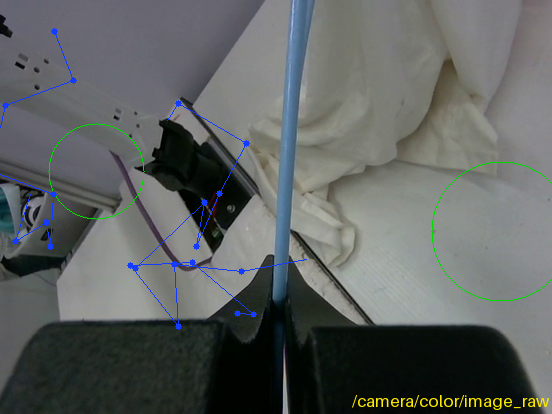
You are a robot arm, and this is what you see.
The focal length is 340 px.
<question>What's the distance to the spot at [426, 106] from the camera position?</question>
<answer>roughly 0.329 m</answer>
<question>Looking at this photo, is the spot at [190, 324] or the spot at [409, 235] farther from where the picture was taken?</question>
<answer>the spot at [409, 235]</answer>
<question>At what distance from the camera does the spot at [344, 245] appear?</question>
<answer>roughly 0.405 m</answer>
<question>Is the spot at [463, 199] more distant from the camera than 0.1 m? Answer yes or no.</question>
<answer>yes</answer>
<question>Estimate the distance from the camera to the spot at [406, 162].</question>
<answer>roughly 0.394 m</answer>
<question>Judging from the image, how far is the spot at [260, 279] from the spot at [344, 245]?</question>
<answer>roughly 0.302 m</answer>
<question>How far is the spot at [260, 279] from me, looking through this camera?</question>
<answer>roughly 0.114 m</answer>
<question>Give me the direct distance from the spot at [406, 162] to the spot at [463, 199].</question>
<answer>roughly 0.079 m</answer>
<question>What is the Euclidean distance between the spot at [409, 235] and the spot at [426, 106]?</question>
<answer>roughly 0.134 m</answer>
